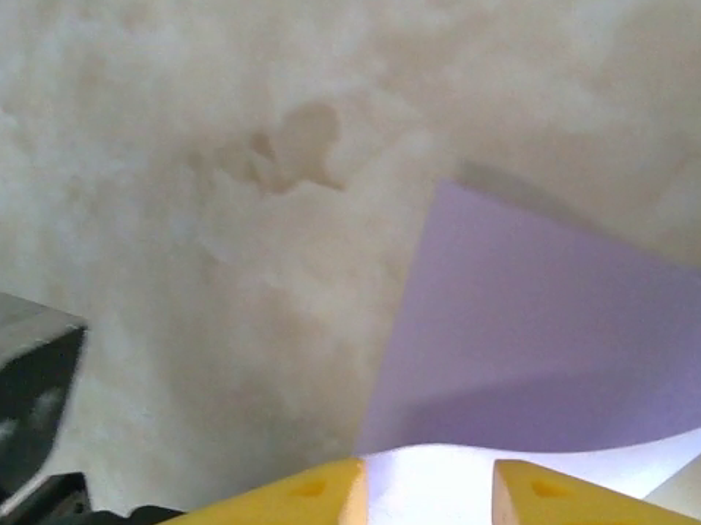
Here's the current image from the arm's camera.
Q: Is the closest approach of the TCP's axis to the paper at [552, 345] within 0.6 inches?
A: No
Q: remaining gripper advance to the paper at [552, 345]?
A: 1.5 inches
